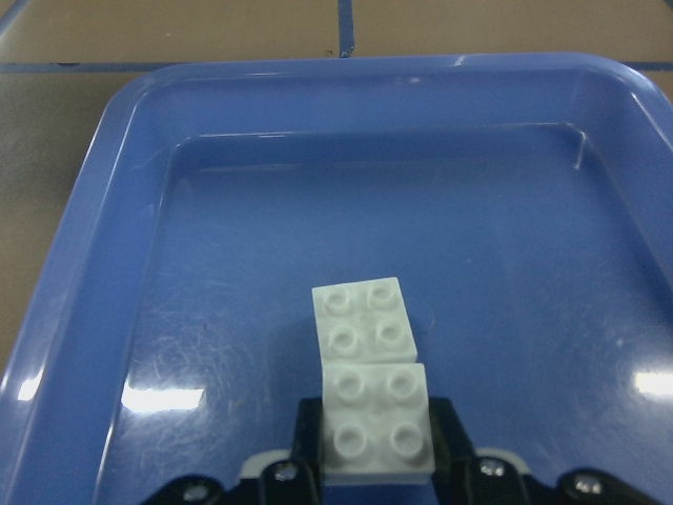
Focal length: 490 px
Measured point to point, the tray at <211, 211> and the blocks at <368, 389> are 121 millimeters apart.
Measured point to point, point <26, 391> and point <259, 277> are 90 millimeters apart.
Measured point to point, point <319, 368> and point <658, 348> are 128 millimeters apart.
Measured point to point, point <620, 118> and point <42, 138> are 300 millimeters apart.
